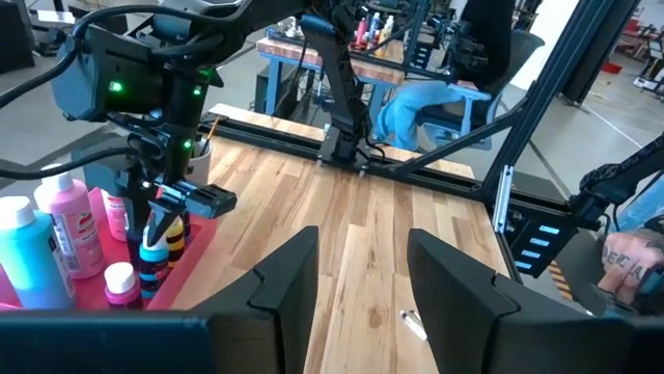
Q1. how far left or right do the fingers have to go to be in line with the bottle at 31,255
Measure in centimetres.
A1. 32.4 to the left

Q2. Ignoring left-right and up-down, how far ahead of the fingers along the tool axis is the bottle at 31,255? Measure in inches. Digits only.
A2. 8.0

